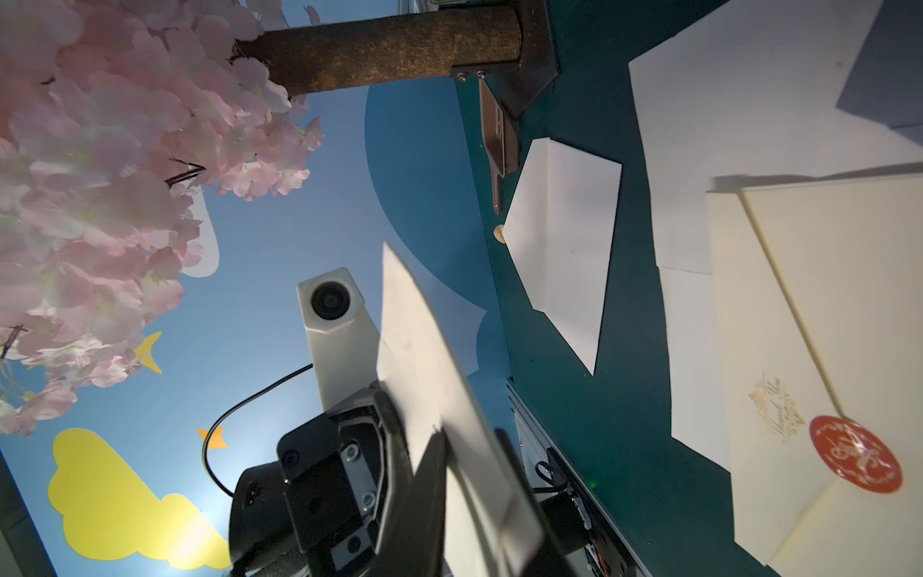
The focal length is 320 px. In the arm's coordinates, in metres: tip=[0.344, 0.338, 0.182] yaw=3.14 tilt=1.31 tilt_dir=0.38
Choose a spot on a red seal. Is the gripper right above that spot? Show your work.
Red seal: pixel (847, 447)
Spot straight below the gripper: (882, 314)
Offset right in the picture ≈ 0.031 m (measured in the arm's xy plane; from this camera angle, the point appears left of the landing spot)
Offset up in the picture ≈ -0.056 m
Picture right, in the arm's axes = (cos(yaw), sin(yaw)) = (cos(3.14), sin(3.14)) = (-1.000, 0.002)
Picture up, in the arm's axes = (-sin(yaw), cos(yaw)) = (-0.002, -1.000)
Move = offset right * picture right + offset up * picture up = 0.031 * (-1.000, 0.002) + (-0.056) * (-0.002, -1.000) = (-0.031, 0.056) m
Goal = tip + move = (0.344, 0.338) + (-0.031, 0.056) = (0.313, 0.394) m
Length of the move = sqrt((-0.031)^2 + 0.056^2) = 0.064 m
Lined up (within 0.02 m)? 0.064 >= 0.02, so no
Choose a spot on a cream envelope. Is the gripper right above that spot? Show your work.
Cream envelope: pixel (815, 247)
Spot straight below the gripper: (882, 314)
Offset right in the picture ≈ -0.030 m
Offset up in the picture ≈ 0.006 m
Picture right, in the arm's axes = (cos(yaw), sin(yaw)) = (cos(3.14), sin(3.14)) = (-1.000, 0.002)
Picture up, in the arm's axes = (-sin(yaw), cos(yaw)) = (-0.002, -1.000)
Move = offset right * picture right + offset up * picture up = -0.030 * (-1.000, 0.002) + 0.006 * (-0.002, -1.000) = (0.030, -0.006) m
Goal = tip + move = (0.344, 0.338) + (0.030, -0.006) = (0.374, 0.332) m
Length of the move = sqrt(0.030^2 + (-0.006)^2) = 0.031 m
Lined up (within 0.02 m)? 0.031 >= 0.02, so no
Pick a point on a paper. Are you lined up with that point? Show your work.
Paper: pixel (559, 225)
Spot straight below the gripper: (882, 314)
Offset right in the picture ≈ -0.205 m
Offset up in the picture ≈ -0.122 m (measured in the arm's xy plane; from this camera angle, the point appears above the landing spot)
Picture right, in the arm's axes = (cos(yaw), sin(yaw)) = (cos(3.14), sin(3.14)) = (-1.000, 0.002)
Picture up, in the arm's axes = (-sin(yaw), cos(yaw)) = (-0.002, -1.000)
Move = offset right * picture right + offset up * picture up = -0.205 * (-1.000, 0.002) + (-0.122) * (-0.002, -1.000) = (0.205, 0.122) m
Goal = tip + move = (0.344, 0.338) + (0.205, 0.122) = (0.549, 0.460) m
Length of the move = sqrt(0.205^2 + 0.122^2) = 0.239 m
Lined up (within 0.02 m)? 0.239 >= 0.02, so no
